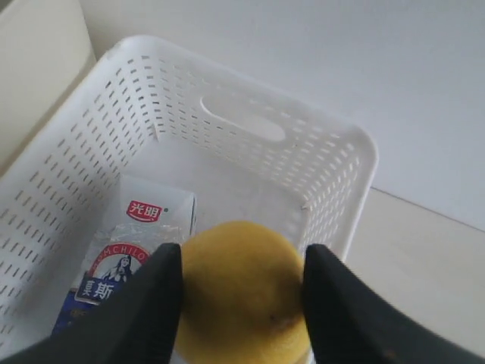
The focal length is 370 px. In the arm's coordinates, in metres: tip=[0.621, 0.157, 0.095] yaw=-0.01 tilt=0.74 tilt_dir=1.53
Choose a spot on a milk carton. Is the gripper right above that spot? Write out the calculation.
Milk carton: pixel (125, 258)
Spot straight below the gripper: (232, 292)
Offset right in the picture ~ -0.055 m
Offset up in the picture ~ 0.012 m
Picture right, in the arm's axes = (cos(yaw), sin(yaw)) = (cos(-0.01), sin(-0.01)) = (1.000, -0.010)
Picture up, in the arm's axes = (-sin(yaw), cos(yaw)) = (0.010, 1.000)
Move = offset right * picture right + offset up * picture up = -0.055 * (1.000, -0.010) + 0.012 * (0.010, 1.000) = (-0.055, 0.013) m
Goal = tip + move = (0.621, 0.157) + (-0.055, 0.013) = (0.566, 0.170) m
Length of the move = sqrt((-0.055)**2 + 0.013**2) = 0.057 m
Lined up (within 0.02 m)? 0.057 >= 0.02, so no
